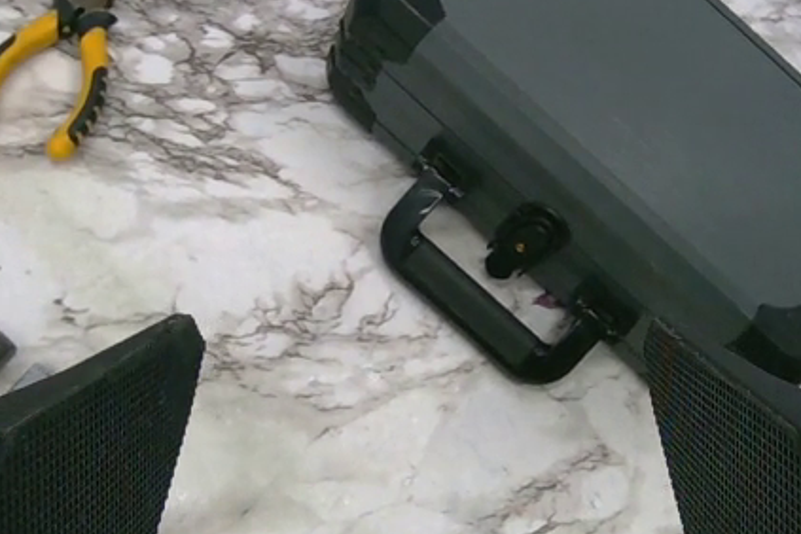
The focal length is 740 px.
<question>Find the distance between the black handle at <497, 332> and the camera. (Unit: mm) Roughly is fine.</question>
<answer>416 mm</answer>
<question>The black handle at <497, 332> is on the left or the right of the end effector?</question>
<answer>Right</answer>
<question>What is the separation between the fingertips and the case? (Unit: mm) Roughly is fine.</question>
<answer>280 mm</answer>
